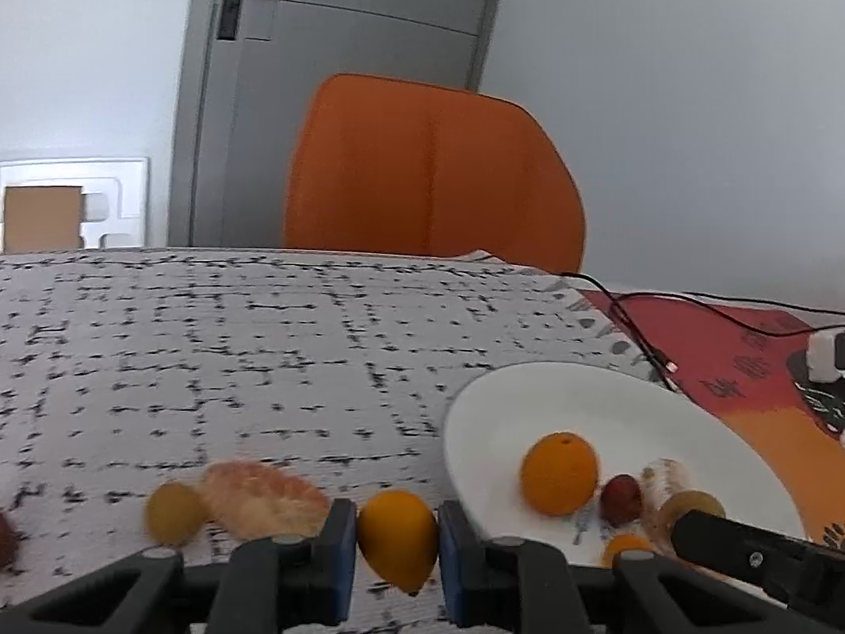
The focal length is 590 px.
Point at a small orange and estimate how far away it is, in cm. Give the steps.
Location: (557, 469)
Edges: (559, 432), (559, 516)
Span in pixels = 516 − 432 = 84 px
Real span ≈ 4.2 cm
Distance = focal length × real span ÷ span in pixels = 590 × 4.2 ÷ 84 = 29.5 cm
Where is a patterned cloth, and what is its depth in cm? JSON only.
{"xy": [47, 390], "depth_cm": 29.0}
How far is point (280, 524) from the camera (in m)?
0.240
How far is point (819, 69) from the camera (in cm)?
67.4
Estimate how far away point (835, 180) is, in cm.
69.3
